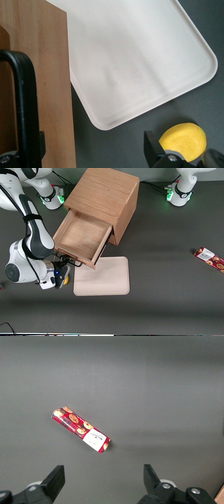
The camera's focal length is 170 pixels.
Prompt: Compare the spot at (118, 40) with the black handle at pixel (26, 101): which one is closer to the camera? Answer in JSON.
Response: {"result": "black handle at pixel (26, 101)"}

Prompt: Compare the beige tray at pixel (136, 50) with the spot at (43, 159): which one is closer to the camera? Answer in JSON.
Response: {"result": "spot at (43, 159)"}

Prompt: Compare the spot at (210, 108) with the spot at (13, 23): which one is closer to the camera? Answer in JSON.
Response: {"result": "spot at (13, 23)"}

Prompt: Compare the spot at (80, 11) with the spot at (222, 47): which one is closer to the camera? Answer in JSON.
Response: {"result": "spot at (222, 47)"}

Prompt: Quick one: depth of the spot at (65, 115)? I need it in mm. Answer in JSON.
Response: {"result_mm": 206}

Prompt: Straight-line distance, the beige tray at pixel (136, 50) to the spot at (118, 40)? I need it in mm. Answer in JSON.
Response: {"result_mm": 44}

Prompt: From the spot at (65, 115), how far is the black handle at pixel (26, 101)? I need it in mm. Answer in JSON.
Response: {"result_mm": 104}

